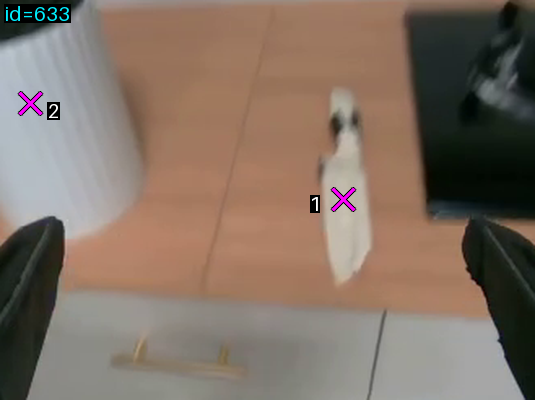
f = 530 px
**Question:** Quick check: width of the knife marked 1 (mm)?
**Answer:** approx. 43 mm

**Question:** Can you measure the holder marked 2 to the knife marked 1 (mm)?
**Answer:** approx. 283 mm

